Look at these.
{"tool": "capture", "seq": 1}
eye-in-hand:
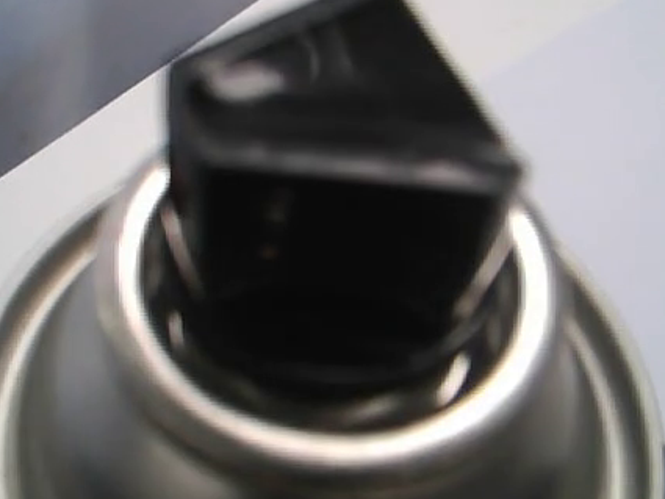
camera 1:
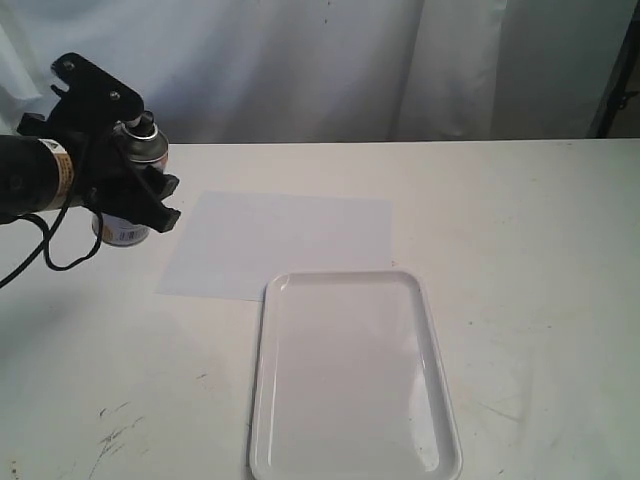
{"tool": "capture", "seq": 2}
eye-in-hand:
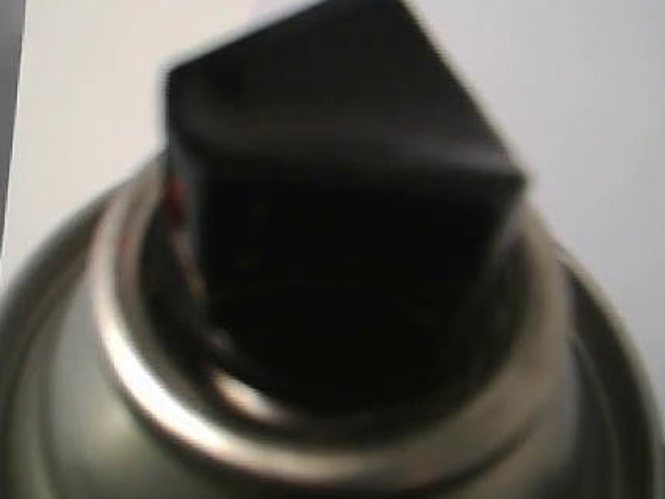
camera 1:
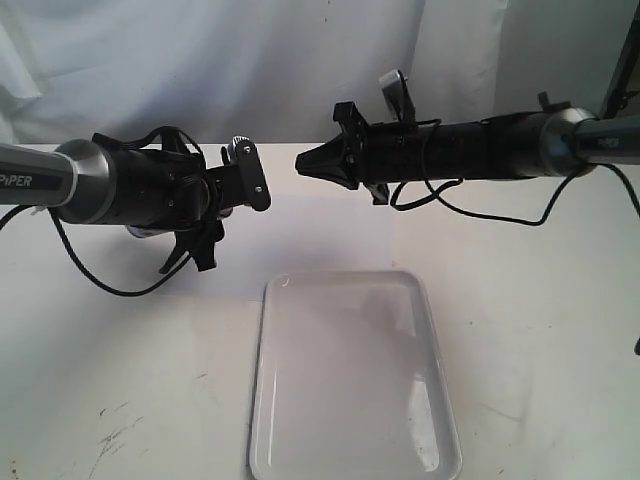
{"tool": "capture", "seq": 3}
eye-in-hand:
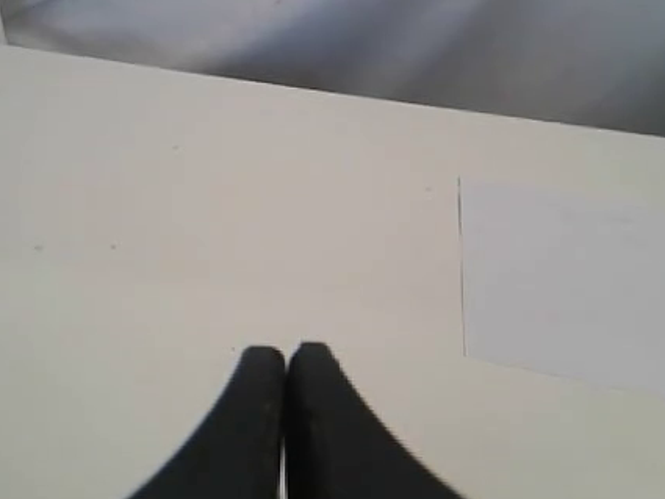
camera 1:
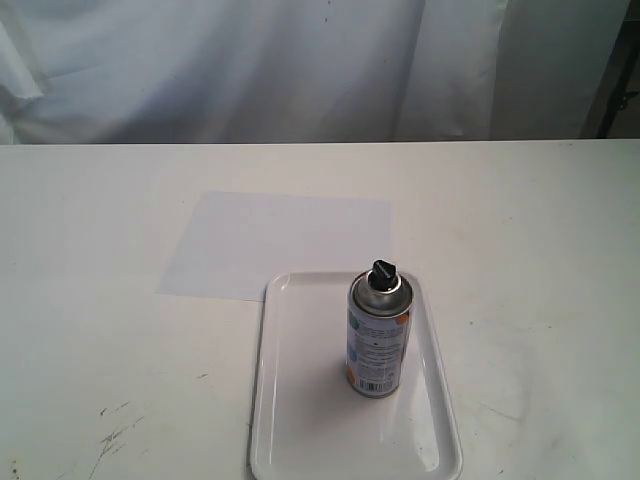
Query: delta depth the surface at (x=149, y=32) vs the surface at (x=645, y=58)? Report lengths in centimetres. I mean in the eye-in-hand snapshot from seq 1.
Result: 26 cm.
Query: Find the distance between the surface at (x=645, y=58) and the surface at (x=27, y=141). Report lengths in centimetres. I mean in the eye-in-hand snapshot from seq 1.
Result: 46 cm.
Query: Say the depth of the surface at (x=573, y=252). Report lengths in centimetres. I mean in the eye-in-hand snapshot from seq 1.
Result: 31 cm.
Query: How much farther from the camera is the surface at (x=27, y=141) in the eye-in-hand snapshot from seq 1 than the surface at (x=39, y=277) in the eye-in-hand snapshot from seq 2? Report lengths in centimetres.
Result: 52 cm.
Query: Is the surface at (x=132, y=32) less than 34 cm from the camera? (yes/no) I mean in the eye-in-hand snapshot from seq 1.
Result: No.
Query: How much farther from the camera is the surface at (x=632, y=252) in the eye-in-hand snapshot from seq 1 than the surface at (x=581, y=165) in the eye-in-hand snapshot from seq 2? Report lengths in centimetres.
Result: 15 cm.
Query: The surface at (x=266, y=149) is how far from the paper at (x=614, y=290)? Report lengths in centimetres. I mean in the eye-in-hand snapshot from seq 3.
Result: 26 cm.
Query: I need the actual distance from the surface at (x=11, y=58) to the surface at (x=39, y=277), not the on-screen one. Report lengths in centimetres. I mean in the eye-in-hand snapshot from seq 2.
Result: 44 cm.
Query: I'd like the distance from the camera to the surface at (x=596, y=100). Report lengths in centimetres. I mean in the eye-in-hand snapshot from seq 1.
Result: 34 cm.
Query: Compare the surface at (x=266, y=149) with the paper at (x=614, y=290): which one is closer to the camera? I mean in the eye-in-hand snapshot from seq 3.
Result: The paper at (x=614, y=290).
